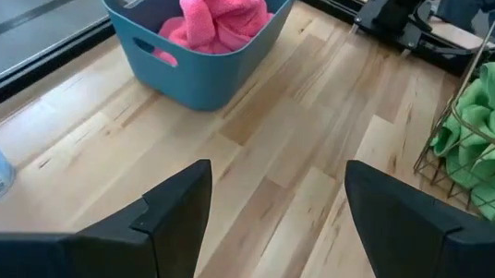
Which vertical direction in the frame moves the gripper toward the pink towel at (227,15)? up
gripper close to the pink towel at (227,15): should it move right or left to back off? right
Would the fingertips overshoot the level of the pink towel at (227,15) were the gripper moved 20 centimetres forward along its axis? No
